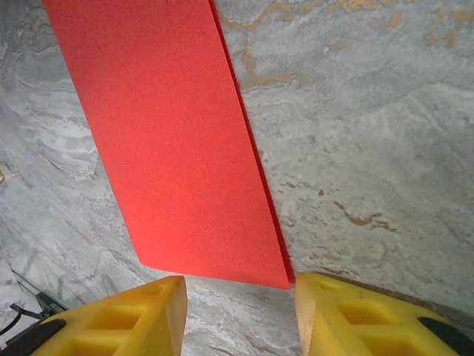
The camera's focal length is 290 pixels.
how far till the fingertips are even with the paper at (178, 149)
0.037 meters or so.
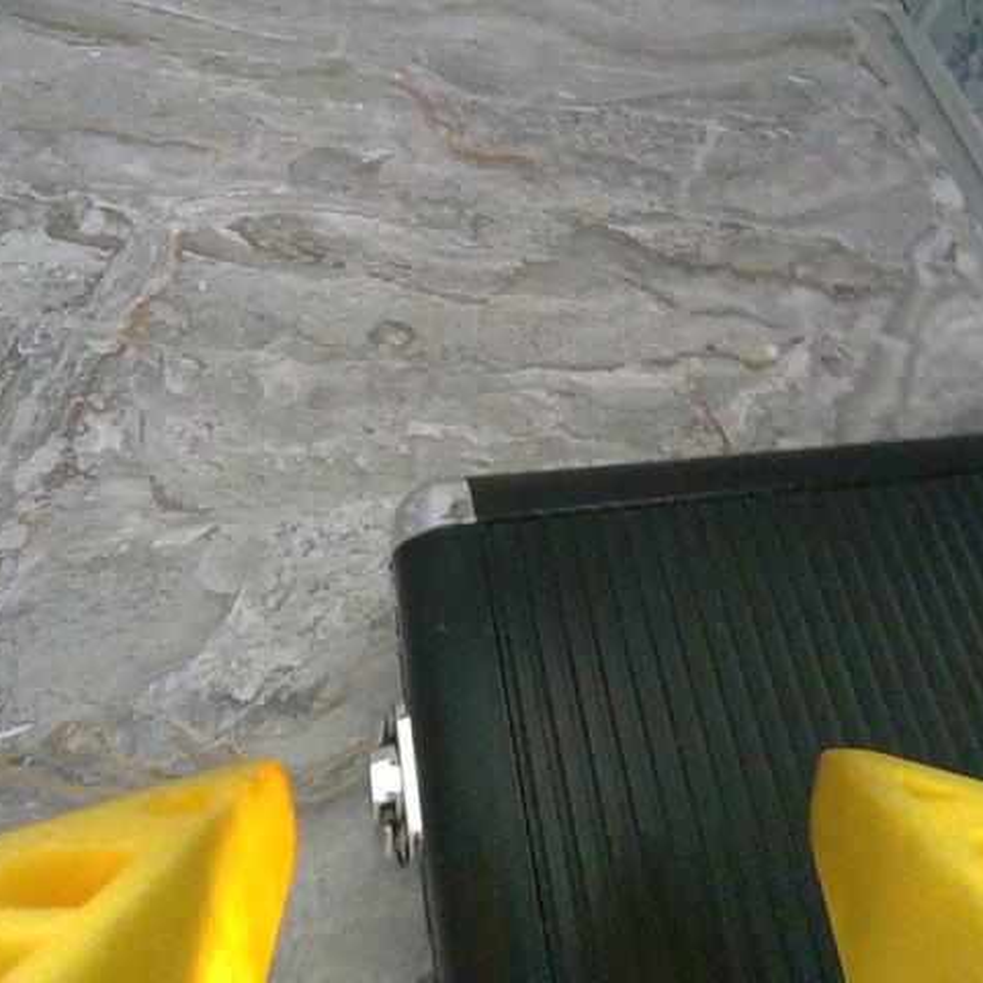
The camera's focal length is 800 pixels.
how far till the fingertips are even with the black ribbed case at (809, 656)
0.046 meters or so.
